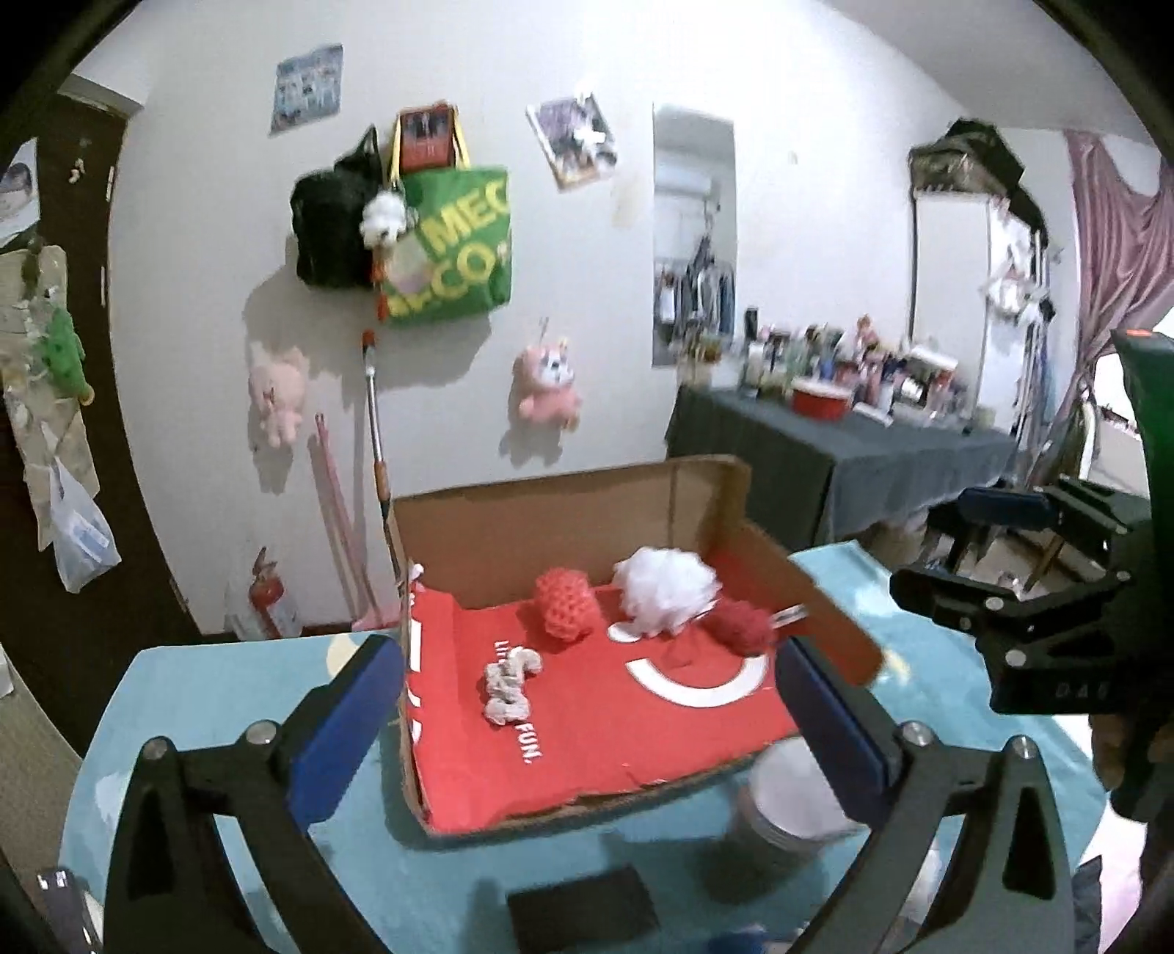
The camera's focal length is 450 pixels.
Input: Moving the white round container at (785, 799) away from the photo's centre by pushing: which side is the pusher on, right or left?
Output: Left.
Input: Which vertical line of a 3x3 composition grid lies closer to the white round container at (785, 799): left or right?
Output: Right.
